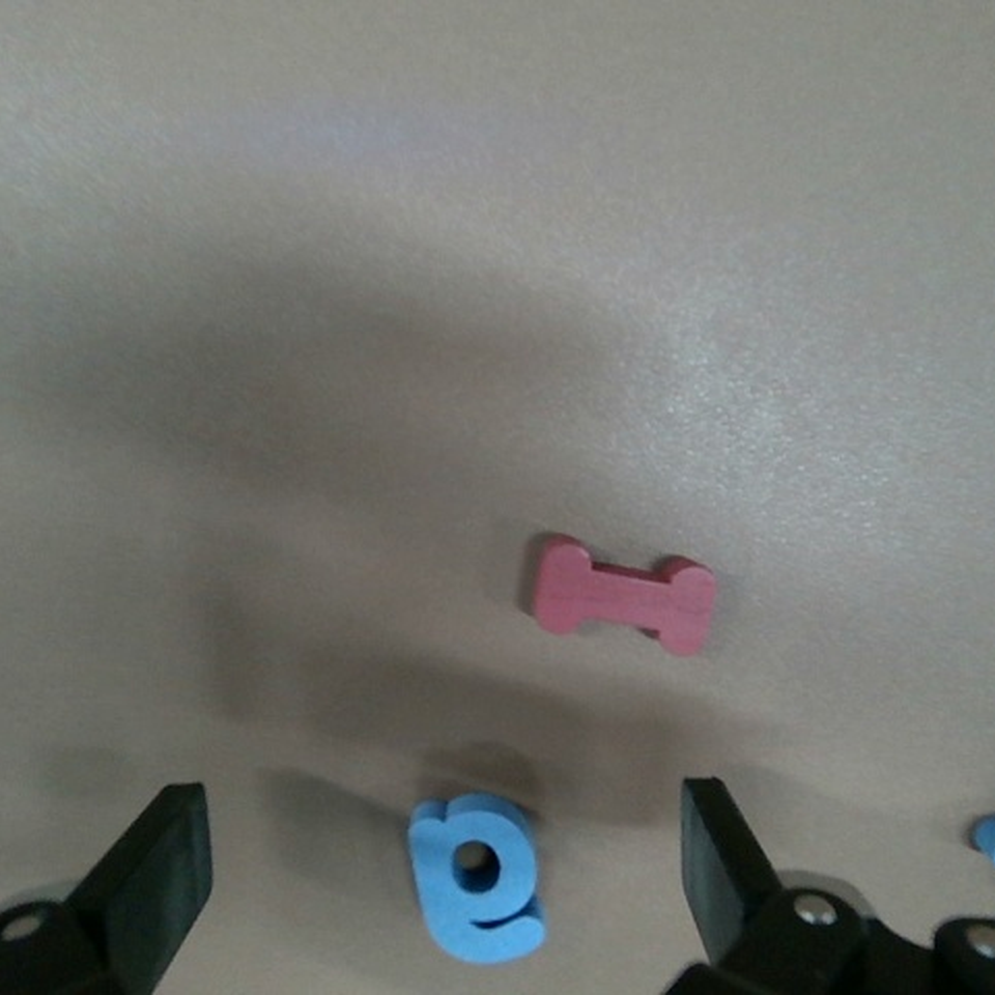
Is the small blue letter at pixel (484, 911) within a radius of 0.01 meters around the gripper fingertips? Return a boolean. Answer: false
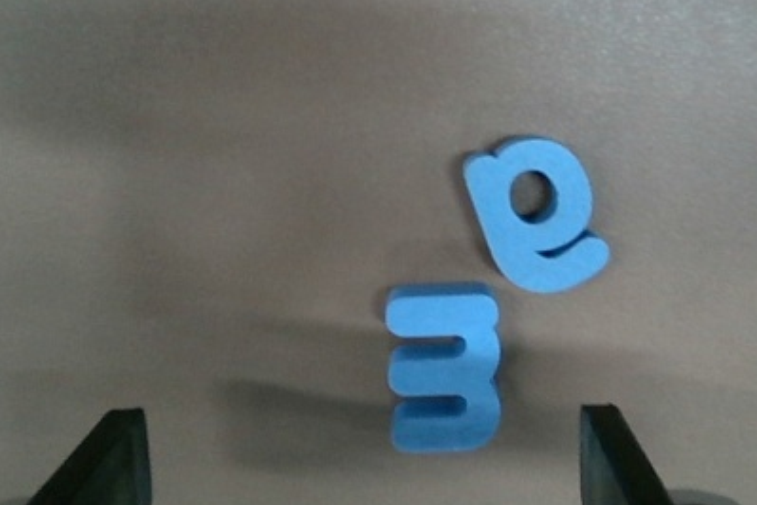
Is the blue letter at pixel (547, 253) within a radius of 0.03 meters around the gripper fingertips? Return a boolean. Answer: false
